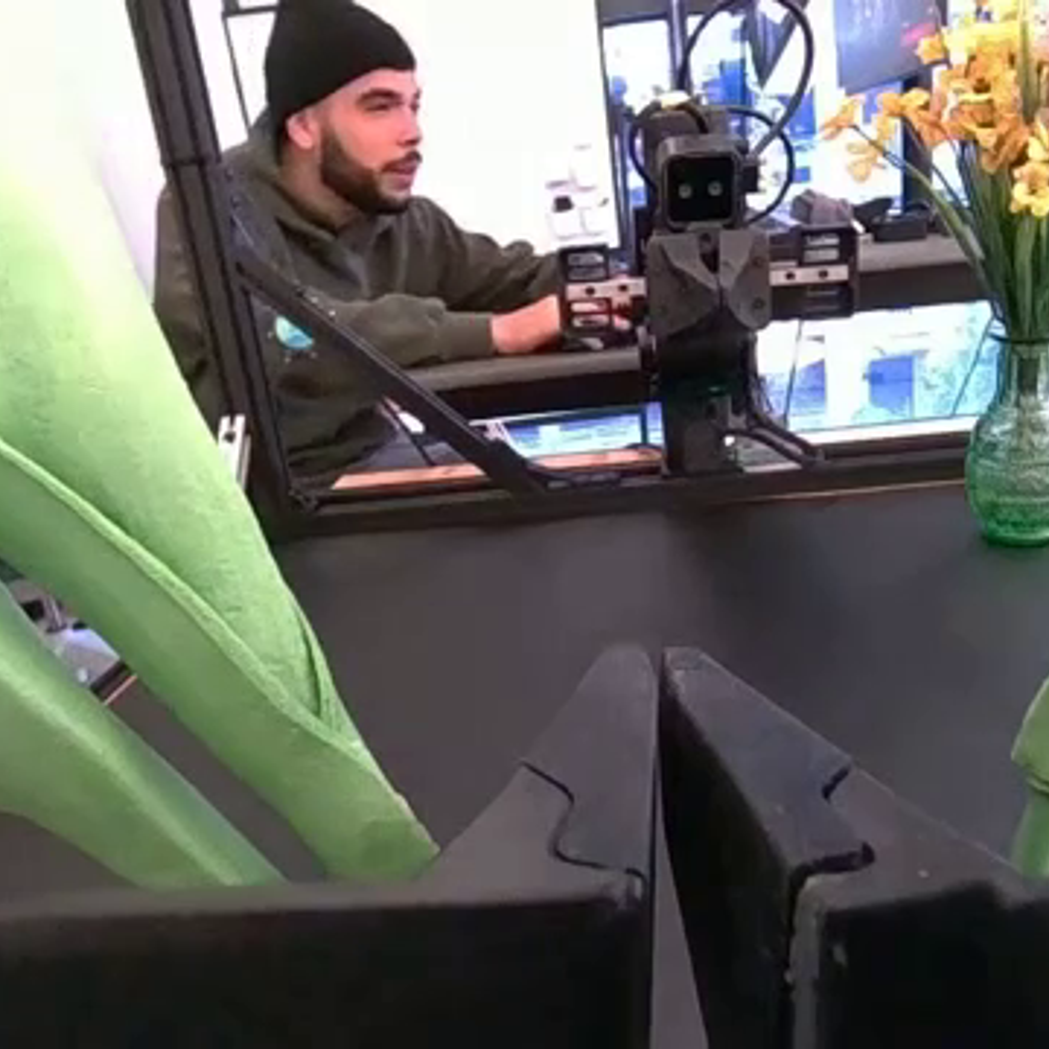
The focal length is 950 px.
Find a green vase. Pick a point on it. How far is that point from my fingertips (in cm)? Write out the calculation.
Where the fingertips would meet: pixel (681, 687), depth ≈ 10.9 cm
Green vase: pixel (1024, 441), depth ≈ 59.1 cm
Forward = object depth - fingertip depth = 59.1 - 10.9 = 48.2 cm
Right of the fingertips ≈ 26.2 cm
Down from the fingertips ≈ -7.2 cm
Distance = sqrt(forward^2 + right^2 + down^2) = sqrt(48.2^2 + 26.2^2 + (-7.2)^2) = 55.3 cm
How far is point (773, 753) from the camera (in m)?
0.077
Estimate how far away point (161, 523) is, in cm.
8.9
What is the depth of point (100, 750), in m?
0.089
